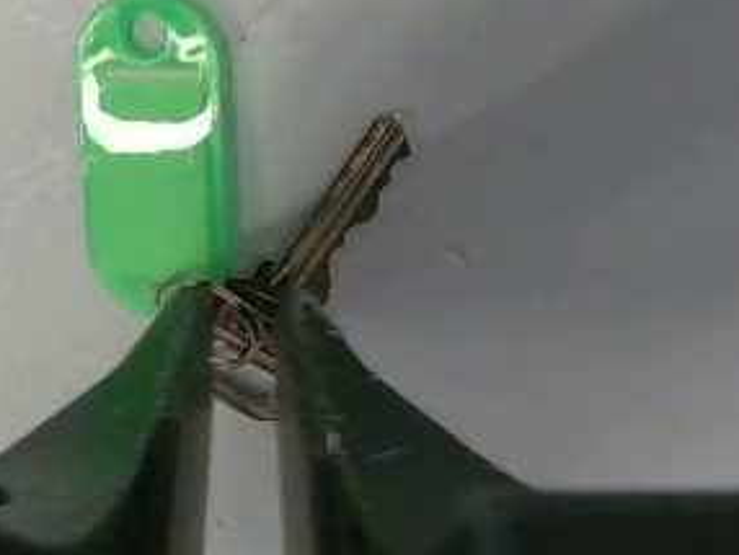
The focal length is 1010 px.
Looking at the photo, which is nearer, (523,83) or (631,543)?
(631,543)

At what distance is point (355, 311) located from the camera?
0.155 metres

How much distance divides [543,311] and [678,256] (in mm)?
20

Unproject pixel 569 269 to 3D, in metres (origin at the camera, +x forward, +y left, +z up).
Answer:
(0.151, -0.028, 0.001)

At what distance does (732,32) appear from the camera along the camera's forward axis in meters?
0.137

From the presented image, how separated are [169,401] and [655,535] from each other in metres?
0.070

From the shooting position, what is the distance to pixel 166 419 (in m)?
0.094

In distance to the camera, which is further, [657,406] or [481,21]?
[657,406]

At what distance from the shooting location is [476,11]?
0.449 feet

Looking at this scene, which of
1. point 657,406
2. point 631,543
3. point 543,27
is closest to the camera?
point 631,543

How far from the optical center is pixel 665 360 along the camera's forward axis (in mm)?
156

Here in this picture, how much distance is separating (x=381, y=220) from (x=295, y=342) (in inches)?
1.45

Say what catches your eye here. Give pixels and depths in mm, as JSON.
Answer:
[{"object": "green tag", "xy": [151, 148], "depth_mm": 143}]

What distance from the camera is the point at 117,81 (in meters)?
0.140

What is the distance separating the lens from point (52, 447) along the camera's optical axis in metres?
0.086

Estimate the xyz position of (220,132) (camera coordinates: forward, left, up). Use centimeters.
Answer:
(14.2, 2.1, 2.1)

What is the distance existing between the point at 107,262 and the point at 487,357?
0.059 metres

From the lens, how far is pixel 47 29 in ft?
0.460
